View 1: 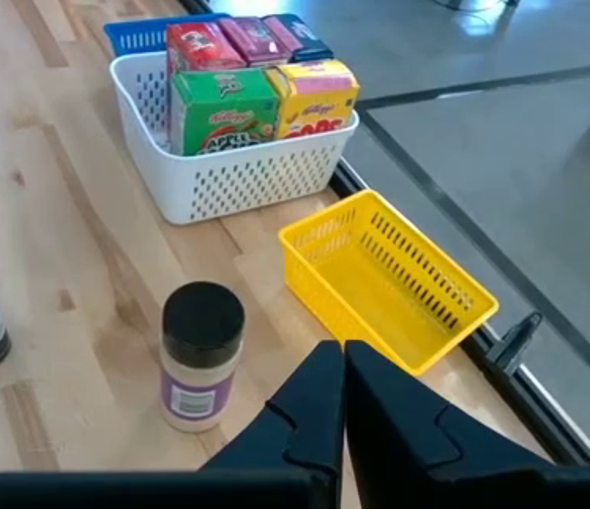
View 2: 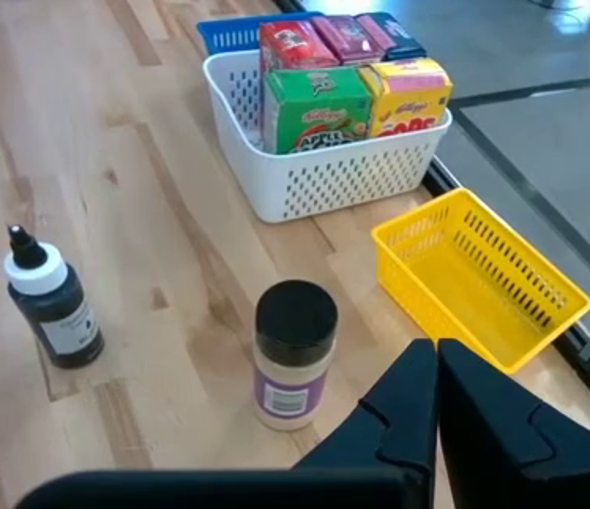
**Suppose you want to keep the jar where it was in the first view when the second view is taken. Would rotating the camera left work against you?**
yes

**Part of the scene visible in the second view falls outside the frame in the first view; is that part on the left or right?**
left

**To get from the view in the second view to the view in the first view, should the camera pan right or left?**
right

